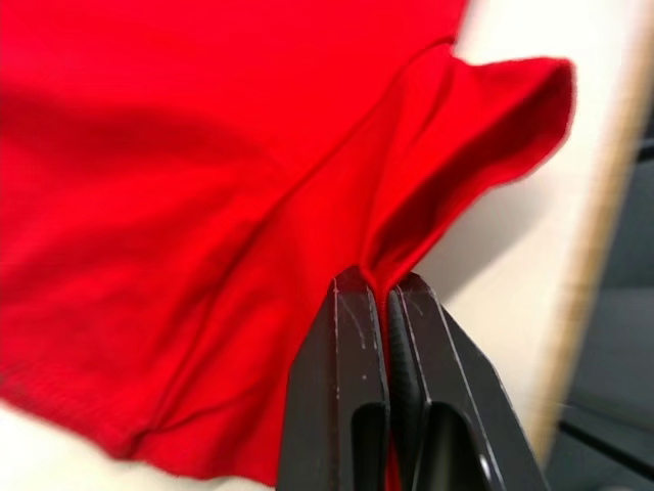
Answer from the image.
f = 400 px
Operator: Can you tell how far point (9, 315) is from the camera? In inches, please. No need to be exact.
Robot: 5
Operator: Which one is farther, camera-wise: point (410, 465) or point (32, 295)?
Robot: point (32, 295)
Operator: camera distance: point (323, 355) less than point (185, 355)?
Robot: yes
